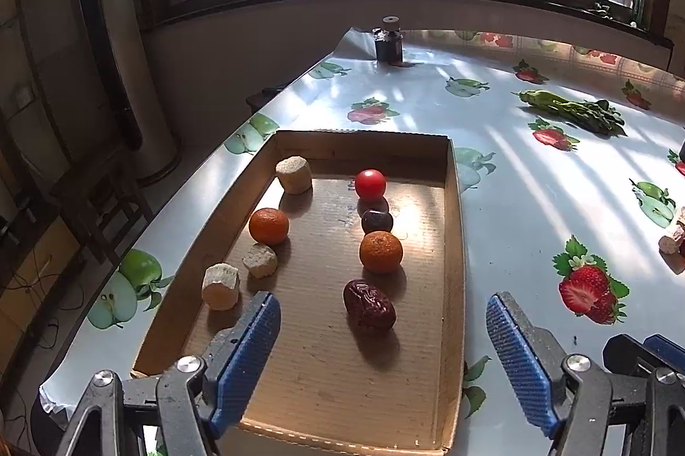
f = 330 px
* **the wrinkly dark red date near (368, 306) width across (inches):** 1.1
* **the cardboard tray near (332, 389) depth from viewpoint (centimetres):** 18.6
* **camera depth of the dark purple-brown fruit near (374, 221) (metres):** 0.271
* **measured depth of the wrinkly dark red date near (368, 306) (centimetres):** 20.4
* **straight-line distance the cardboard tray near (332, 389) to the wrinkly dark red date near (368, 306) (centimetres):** 6.0
